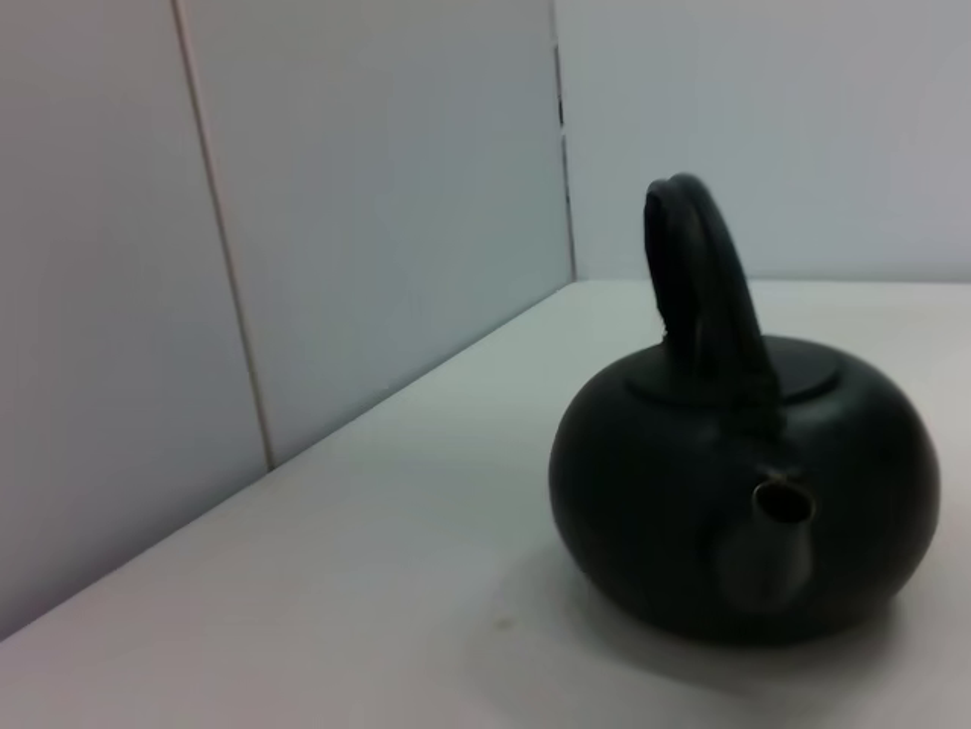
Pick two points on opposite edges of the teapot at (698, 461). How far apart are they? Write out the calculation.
Actual size: about 11.6 cm
Endpoints: (583, 572), (819, 345)
Size in the image = sqrt((819 - 583)^2 + (572 - 345)^2) = 327 px
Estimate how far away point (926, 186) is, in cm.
67.7
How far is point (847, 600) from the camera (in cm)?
28.9
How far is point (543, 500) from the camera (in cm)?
43.4
